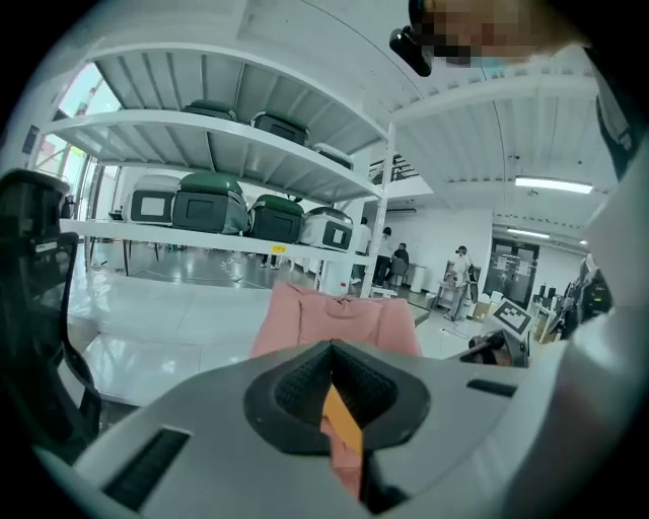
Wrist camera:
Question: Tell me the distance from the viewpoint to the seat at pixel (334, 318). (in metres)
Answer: 0.61

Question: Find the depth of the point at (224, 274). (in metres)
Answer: 2.62

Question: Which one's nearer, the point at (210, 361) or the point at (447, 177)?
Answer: point at (210, 361)

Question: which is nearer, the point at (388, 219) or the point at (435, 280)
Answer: point at (435, 280)

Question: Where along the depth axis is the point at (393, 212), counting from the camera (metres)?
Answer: 4.50

